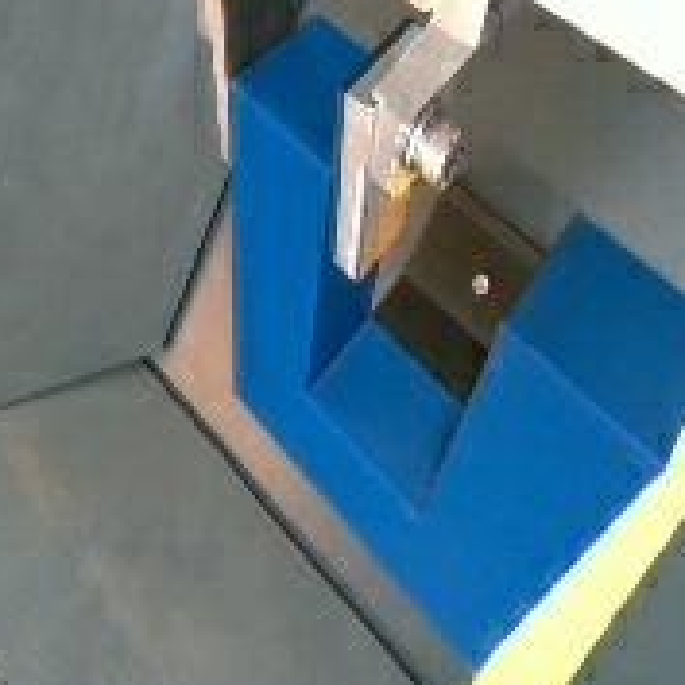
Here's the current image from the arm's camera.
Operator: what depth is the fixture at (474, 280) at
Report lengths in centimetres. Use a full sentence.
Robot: The fixture at (474, 280) lies at roughly 39.5cm from the camera.
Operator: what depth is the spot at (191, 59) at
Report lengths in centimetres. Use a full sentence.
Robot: The spot at (191, 59) lies at roughly 42.0cm from the camera.
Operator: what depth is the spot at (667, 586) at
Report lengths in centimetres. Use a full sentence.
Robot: The spot at (667, 586) lies at roughly 38.2cm from the camera.
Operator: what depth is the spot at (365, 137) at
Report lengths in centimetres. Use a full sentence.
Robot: The spot at (365, 137) lies at roughly 11.2cm from the camera.
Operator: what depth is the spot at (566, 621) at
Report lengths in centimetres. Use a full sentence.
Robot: The spot at (566, 621) lies at roughly 36.8cm from the camera.
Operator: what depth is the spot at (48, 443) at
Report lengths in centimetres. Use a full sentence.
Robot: The spot at (48, 443) lies at roughly 47.2cm from the camera.
